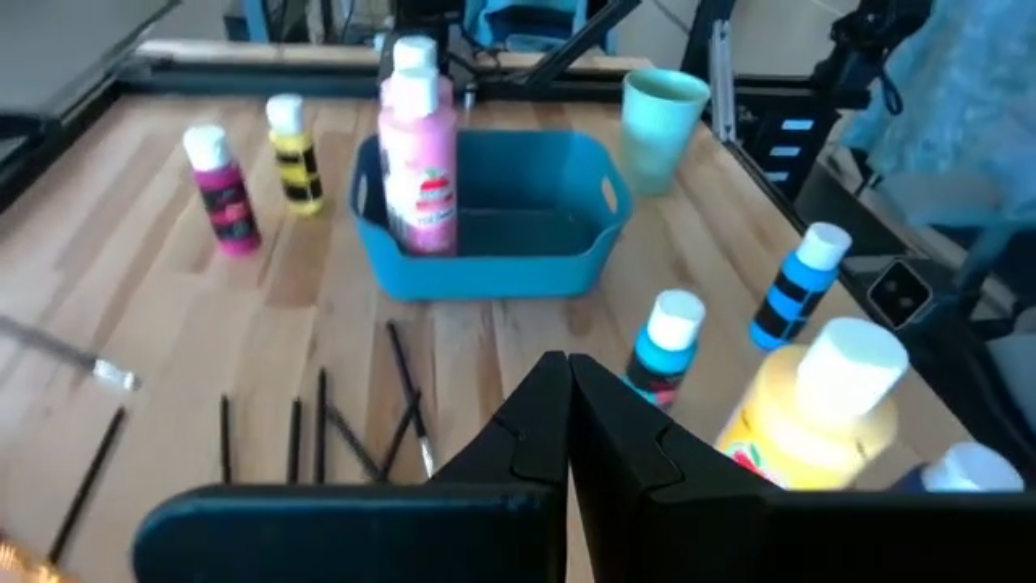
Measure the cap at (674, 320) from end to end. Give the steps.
Physical span ≈ 3.3 cm
Endpoints: (663, 349), (686, 292)
Span in pixels = √((686 - 663)² + (349 - 292)²) = 61 px
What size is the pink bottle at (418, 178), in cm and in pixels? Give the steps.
Physical span ≈ 12.3 cm
Endpoints: (418, 68), (418, 253)
Span in pixels = 253 - 68 = 185 px
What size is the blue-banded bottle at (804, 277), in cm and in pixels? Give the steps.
Physical span ≈ 10.4 cm
Endpoints: (758, 346), (839, 227)
Span in pixels = √((839 - 758)² + (346 - 227)²) = 144 px
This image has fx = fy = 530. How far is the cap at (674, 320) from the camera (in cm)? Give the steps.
Distance from the camera = focal length · physical span / span in pixels = 530 · 3.3 / 61 = 28.7 cm
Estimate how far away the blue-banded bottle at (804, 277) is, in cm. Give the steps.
Distance from the camera = focal length · physical span / span in pixels = 530 · 10.4 / 144 = 38.3 cm
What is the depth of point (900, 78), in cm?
211.9
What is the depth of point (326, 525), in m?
0.034
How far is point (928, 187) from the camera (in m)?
0.733
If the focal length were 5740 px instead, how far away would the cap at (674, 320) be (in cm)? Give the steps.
Distance from the camera = focal length · physical span / span in pixels = 5740 · 3.3 / 61 = 310.5 cm
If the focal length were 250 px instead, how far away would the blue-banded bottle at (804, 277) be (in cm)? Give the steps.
Distance from the camera = focal length · physical span / span in pixels = 250 · 10.4 / 144 = 18.1 cm
